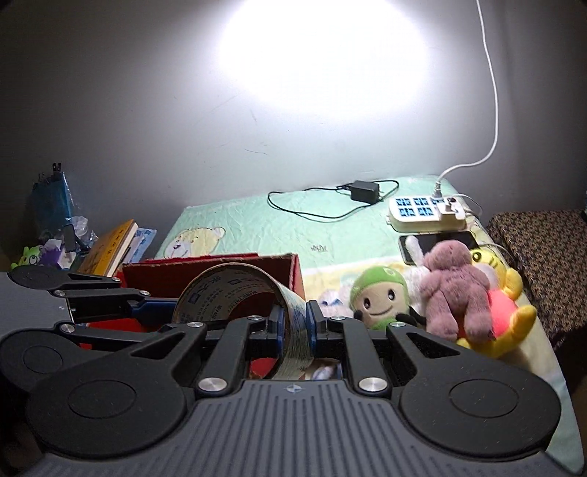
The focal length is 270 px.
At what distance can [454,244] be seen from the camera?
0.313m

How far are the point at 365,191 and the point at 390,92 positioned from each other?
23.8cm

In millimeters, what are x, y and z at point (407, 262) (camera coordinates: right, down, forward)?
(185, 43, 440)

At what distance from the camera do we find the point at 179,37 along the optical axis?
44.4cm

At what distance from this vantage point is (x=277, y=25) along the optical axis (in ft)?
1.482

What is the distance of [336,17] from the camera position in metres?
0.436

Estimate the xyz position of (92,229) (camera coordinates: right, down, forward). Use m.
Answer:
(-0.634, -0.024, 0.683)

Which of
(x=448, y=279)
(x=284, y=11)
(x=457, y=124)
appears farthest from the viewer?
(x=457, y=124)

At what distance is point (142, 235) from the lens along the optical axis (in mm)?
640

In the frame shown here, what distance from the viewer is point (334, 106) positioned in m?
0.562

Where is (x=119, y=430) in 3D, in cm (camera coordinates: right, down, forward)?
(-3.4, 3.7, 3.5)

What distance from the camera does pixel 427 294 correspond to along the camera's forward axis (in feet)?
0.973

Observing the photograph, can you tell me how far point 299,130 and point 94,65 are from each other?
0.556 metres

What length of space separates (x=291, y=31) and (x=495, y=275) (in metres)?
0.576

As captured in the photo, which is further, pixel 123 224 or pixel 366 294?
pixel 123 224

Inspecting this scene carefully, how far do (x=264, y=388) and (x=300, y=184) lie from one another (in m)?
0.639

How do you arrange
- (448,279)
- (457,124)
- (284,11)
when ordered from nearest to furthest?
1. (448,279)
2. (284,11)
3. (457,124)

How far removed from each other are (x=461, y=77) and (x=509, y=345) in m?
0.601

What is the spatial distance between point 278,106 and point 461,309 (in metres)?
0.524

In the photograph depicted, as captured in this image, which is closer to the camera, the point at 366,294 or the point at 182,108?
the point at 366,294

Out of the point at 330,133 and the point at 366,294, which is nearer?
the point at 366,294

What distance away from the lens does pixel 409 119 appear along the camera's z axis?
0.573 metres

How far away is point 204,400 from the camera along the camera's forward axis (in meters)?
0.050
